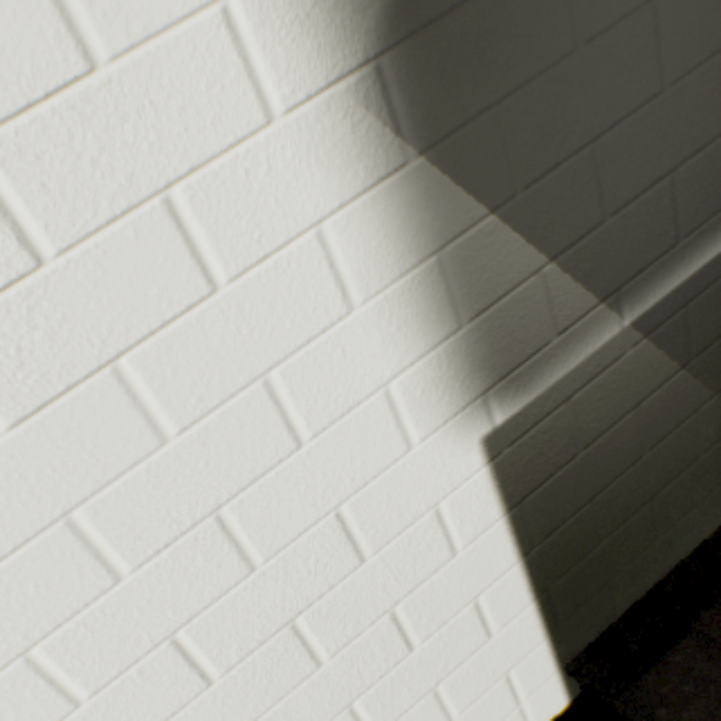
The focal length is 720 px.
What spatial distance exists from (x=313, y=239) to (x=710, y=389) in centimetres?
130

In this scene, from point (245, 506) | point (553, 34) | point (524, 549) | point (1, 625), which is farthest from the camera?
point (524, 549)

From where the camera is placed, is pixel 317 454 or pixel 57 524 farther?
pixel 317 454

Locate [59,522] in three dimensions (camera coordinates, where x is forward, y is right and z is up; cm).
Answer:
(110, -49, -26)

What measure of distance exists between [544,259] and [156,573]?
98 cm

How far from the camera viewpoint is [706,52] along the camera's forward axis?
5.32 feet

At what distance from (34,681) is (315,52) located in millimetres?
1113

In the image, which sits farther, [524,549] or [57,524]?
[524,549]

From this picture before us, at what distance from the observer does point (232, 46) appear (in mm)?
1090

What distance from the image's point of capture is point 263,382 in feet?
4.08

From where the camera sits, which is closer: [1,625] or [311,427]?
[1,625]

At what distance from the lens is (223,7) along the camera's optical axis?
3.52ft

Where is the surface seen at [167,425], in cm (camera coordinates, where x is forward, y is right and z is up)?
(116, -32, -11)

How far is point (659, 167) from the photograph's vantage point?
5.38ft

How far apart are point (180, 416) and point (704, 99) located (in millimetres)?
1276

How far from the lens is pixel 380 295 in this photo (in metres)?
1.33

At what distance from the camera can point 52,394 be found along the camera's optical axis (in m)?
1.05

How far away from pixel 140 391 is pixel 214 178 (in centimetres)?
34

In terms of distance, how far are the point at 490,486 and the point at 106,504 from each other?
2.85ft

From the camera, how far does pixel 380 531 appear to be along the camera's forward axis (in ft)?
4.86

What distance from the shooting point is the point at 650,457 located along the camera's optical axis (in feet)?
6.35

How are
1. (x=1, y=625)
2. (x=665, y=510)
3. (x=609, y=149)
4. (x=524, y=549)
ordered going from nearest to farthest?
(x=1, y=625), (x=609, y=149), (x=524, y=549), (x=665, y=510)

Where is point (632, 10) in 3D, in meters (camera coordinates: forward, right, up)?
(1.48, 0.49, 0.62)
